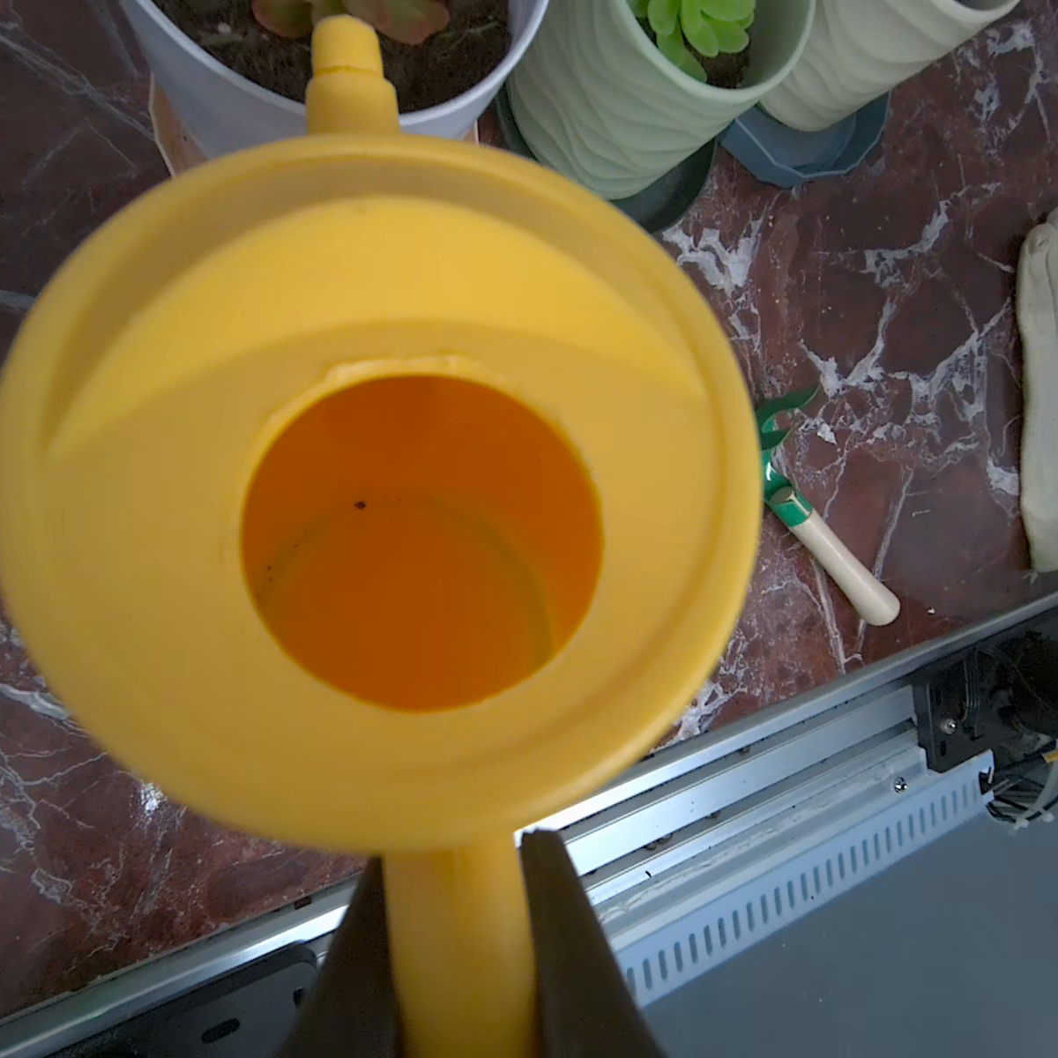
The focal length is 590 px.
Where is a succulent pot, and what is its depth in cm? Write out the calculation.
Pixel: (615, 115)
Edges: (510, 99), (760, 99)
Size in pixels = 760 - 510 = 250 px
Physical size ≈ 10.9 cm
Depth = focal length · physical size / size in pixels = 590 · 10.9 / 250 = 25.7 cm
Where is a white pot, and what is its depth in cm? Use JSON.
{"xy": [234, 115], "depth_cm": 16.1}
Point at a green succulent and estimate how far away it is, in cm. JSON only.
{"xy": [692, 34], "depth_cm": 23.2}
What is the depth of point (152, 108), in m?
0.237
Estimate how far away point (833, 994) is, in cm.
39.7
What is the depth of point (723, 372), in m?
0.070
